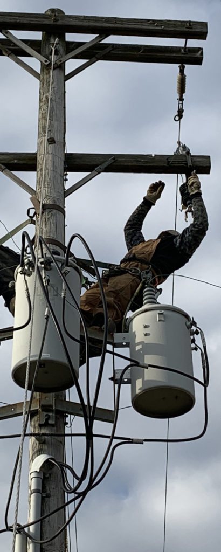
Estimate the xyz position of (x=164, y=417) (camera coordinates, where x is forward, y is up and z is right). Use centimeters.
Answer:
(598, -93, 36)

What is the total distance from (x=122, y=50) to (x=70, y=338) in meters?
3.93

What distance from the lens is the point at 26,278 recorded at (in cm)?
550

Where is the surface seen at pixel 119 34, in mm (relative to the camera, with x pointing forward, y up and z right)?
(8078, 2145, 79)

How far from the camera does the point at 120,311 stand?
22.7 ft

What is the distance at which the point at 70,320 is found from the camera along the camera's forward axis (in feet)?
17.6

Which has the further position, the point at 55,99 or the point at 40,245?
the point at 55,99

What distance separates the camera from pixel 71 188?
279 inches

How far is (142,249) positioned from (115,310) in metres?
1.24

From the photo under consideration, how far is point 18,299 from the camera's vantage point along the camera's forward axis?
5.49 meters

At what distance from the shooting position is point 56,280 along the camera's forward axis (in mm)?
5449

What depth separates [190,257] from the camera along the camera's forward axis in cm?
792

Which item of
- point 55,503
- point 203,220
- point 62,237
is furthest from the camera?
point 203,220

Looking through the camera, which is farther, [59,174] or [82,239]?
[59,174]

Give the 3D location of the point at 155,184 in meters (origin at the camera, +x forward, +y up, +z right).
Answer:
(8.45, 0.85, 0.42)

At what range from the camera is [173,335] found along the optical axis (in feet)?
18.6

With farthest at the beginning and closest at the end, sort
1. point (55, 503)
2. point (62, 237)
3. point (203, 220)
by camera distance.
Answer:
1. point (203, 220)
2. point (62, 237)
3. point (55, 503)

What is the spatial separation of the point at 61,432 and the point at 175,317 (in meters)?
1.01

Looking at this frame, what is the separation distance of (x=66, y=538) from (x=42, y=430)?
65 cm

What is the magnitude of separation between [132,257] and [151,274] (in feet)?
0.95

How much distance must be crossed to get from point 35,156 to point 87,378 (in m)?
3.00

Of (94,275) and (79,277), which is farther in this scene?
(94,275)

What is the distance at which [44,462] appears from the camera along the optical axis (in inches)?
209
